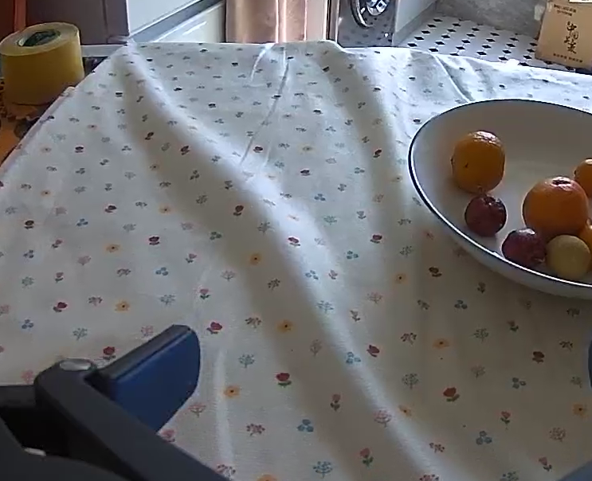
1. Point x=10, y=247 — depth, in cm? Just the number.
34.3
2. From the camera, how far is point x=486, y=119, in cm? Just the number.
41.3
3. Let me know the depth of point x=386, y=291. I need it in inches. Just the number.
12.8
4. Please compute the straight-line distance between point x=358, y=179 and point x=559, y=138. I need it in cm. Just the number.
15.9
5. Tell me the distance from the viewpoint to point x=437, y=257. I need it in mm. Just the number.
346
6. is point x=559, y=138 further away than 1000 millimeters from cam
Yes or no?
No
